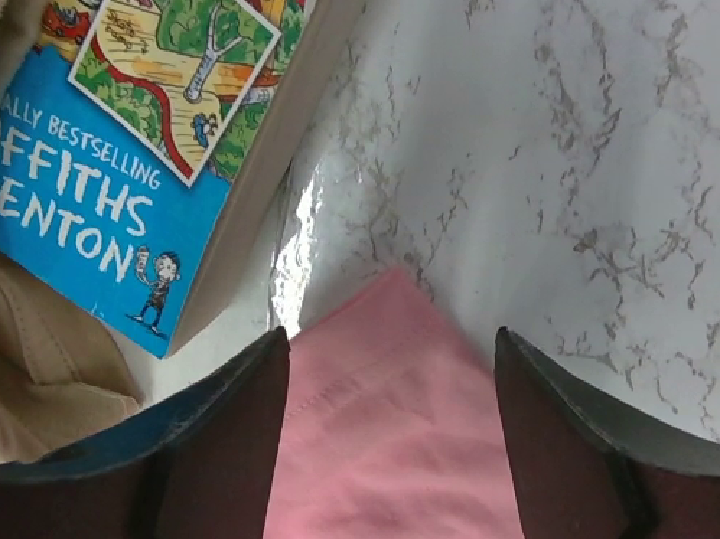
1. Check whether the pink cloth located at column 394, row 516 sits less than 5.8 inches away from the jaw tips.
yep
